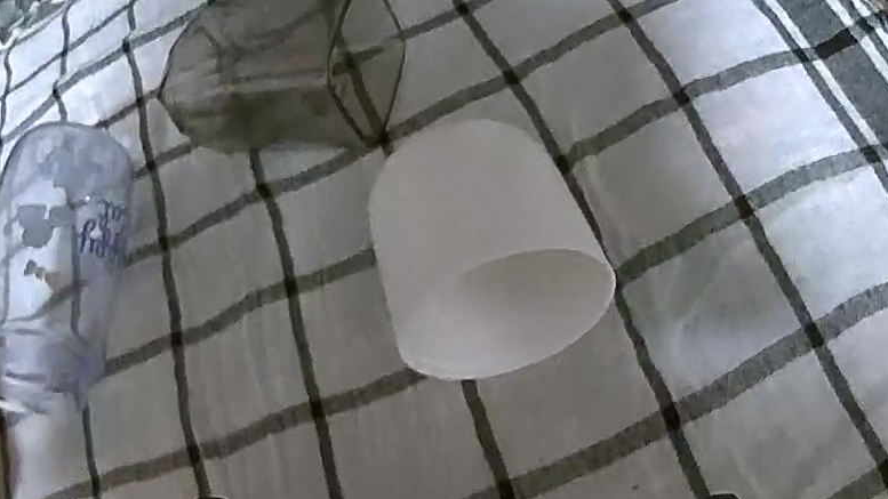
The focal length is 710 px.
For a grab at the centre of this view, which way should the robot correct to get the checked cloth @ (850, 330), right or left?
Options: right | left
right
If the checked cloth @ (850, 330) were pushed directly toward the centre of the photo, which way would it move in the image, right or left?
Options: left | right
left
